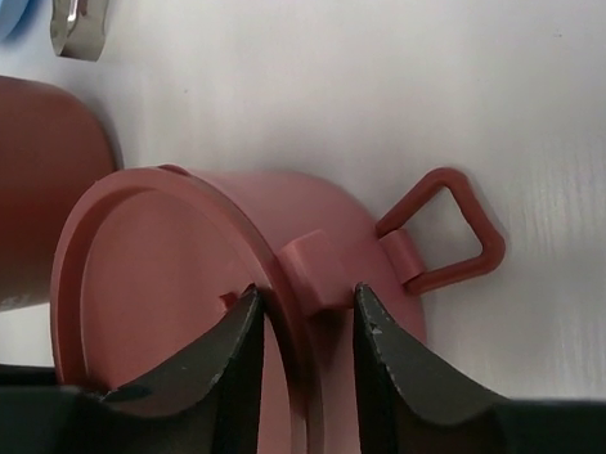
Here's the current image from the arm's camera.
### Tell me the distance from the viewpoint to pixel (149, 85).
Approx. 286mm

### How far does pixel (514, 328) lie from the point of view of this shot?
Approx. 161mm

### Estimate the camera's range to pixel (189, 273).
Approx. 178mm

